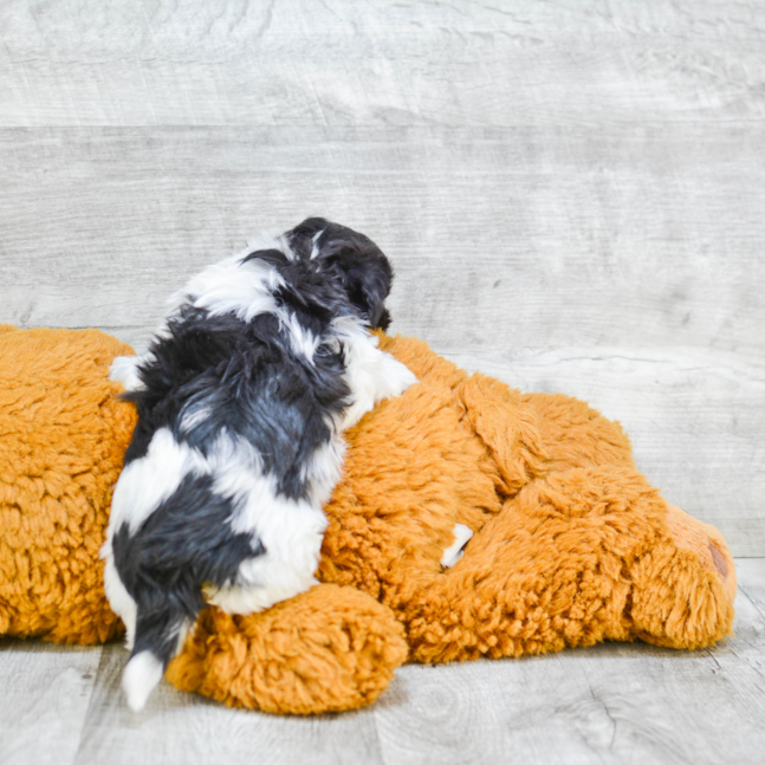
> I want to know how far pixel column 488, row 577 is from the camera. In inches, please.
31.4 in.
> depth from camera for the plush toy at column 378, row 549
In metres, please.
That's 0.787 m.
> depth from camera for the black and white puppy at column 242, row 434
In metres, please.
Approximately 0.740 m.
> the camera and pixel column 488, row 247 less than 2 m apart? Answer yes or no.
Yes
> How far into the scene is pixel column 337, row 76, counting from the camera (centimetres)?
Roughly 98.2 cm.
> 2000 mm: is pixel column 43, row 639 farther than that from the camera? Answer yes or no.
No
